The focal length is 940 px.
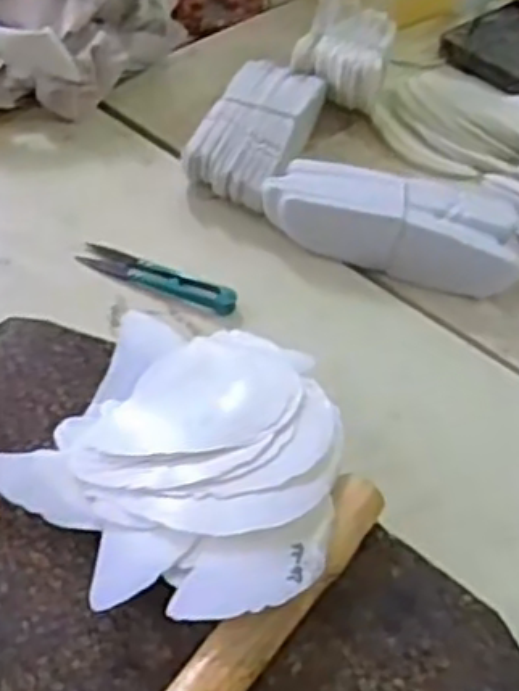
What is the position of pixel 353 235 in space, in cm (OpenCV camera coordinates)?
(5.8, -6.9, 60.3)

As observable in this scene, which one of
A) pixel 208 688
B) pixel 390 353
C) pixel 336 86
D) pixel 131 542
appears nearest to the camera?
pixel 208 688

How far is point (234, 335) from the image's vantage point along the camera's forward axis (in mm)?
508

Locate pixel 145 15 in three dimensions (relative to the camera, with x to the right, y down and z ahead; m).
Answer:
(-0.086, -0.248, 0.704)

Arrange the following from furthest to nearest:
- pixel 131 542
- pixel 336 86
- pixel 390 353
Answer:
1. pixel 336 86
2. pixel 390 353
3. pixel 131 542

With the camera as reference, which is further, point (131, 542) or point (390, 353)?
point (390, 353)

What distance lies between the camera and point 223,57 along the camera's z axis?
805mm

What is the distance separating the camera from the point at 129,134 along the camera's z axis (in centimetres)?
67.4

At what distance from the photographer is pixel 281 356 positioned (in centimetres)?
49.0

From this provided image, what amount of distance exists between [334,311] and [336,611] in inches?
8.16

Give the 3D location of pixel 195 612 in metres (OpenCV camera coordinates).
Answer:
(-0.026, 0.107, 0.372)

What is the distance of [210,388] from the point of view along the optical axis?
46.4cm

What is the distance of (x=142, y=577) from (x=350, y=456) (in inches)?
6.21

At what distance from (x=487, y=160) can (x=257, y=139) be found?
0.620ft

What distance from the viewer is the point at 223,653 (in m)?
0.368

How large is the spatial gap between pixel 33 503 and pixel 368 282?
27.6 cm

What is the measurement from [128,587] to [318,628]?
0.086 meters

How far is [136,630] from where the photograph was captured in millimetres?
391

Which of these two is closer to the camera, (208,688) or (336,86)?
(208,688)

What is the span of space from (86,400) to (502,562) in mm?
218

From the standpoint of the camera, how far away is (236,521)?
1.308 feet

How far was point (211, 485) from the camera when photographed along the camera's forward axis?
411mm

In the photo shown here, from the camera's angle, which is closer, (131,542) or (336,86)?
(131,542)
